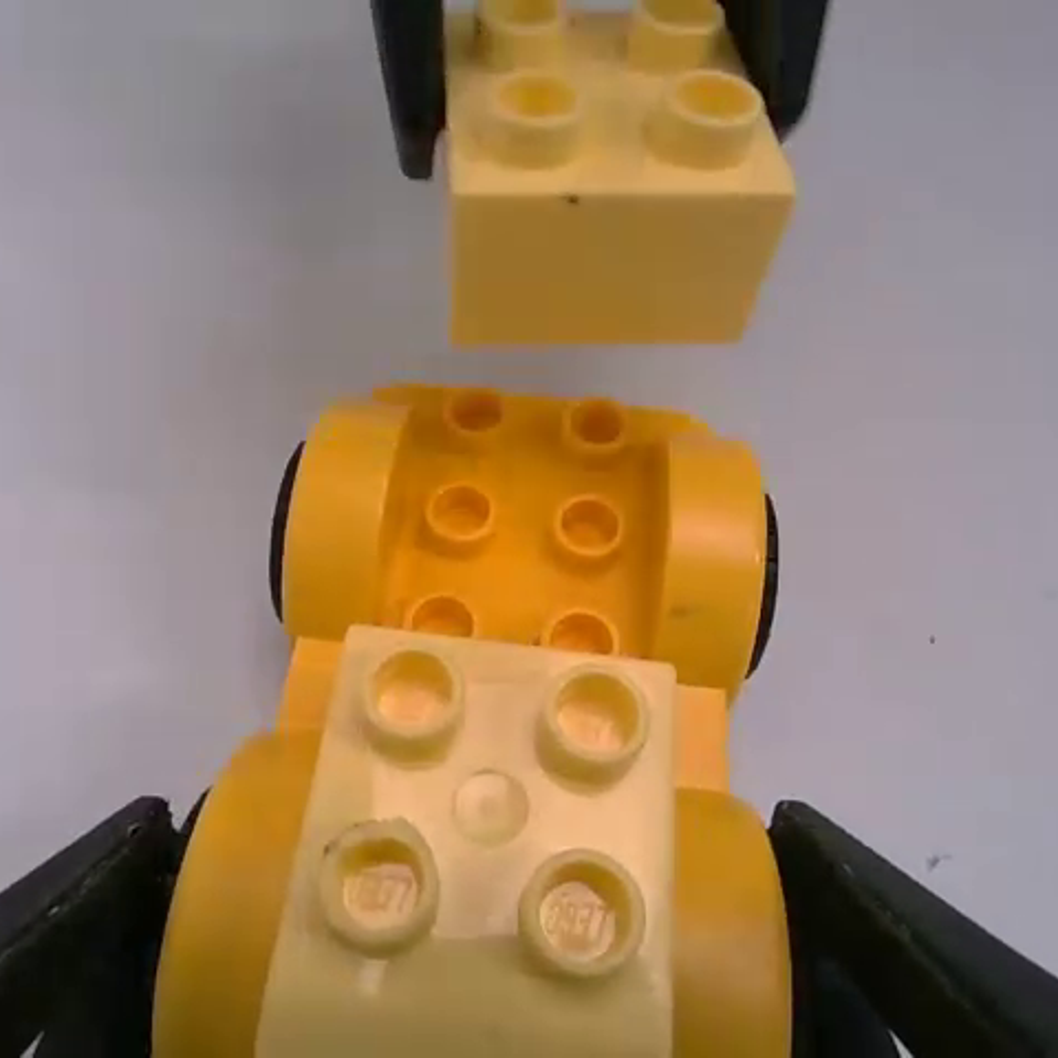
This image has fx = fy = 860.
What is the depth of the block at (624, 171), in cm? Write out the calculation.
True size ≈ 3.2 cm
Edge pixels: (449, 173), (791, 170)
Size in pixels = √((791 − 449)² + (173 − 170)²) = 342 px
Distance = focal length × true size ÷ size in pixels = 860 × 3.2 ÷ 342 = 8.0 cm
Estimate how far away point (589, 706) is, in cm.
8.0
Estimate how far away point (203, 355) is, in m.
0.154
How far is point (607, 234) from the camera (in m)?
0.080
